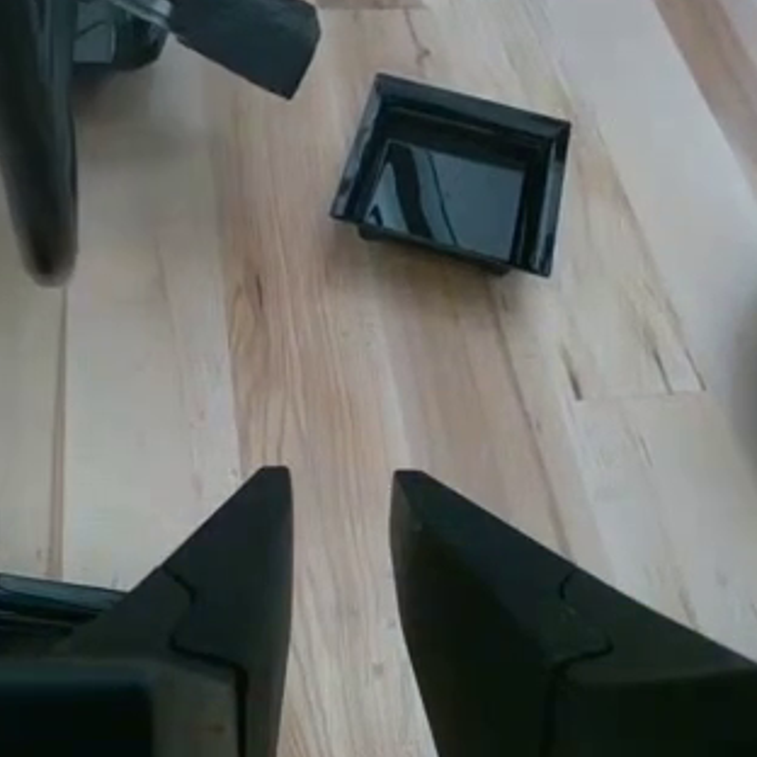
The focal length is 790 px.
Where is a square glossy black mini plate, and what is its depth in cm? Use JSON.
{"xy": [452, 171], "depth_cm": 24.5}
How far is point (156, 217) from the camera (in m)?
0.24
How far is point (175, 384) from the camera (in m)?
0.21
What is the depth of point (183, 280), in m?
0.23
